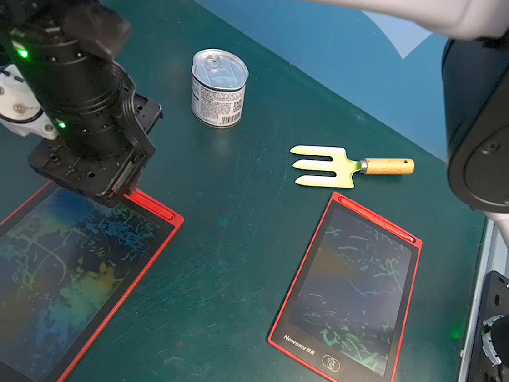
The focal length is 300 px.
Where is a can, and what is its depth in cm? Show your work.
Location: (219, 72)
Edges: (191, 84), (244, 92)
Apparent size = √((244 - 191)² + (92 - 84)²) = 54 px
Physical size ≈ 6.7 cm
Distance from the camera = focal length · physical size / apparent size = 300 · 6.7 / 54 = 37.2 cm
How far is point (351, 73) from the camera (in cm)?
52.8
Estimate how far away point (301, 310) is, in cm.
34.2
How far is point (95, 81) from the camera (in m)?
0.19
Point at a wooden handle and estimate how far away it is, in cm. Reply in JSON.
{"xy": [380, 166], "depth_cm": 45.9}
